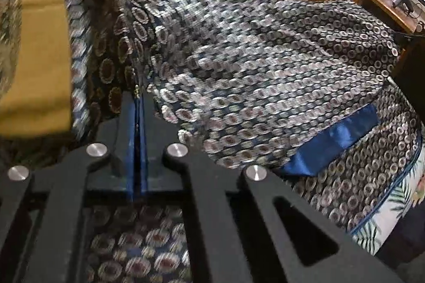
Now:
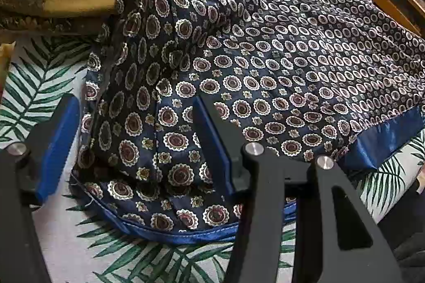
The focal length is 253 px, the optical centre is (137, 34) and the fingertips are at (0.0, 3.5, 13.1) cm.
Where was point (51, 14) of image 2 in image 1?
[4, 136]
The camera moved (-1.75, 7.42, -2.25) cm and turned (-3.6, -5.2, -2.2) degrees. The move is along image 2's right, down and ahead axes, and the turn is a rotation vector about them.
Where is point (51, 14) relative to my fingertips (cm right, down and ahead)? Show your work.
Match in image 1: (4, 136)
Lens distortion: too large to triangulate
Depth by eye ≈ 18.4 cm
Right of the camera ≈ -6.5 cm
Down from the camera ≈ -1.5 cm
Offset = (right, down, depth) − fingertips = (-6.5, -1.5, 18.4) − (0.0, 3.5, 13.1) = (-6.5, -5.0, 5.3) cm
Would the fingertips close on that exact spot? no
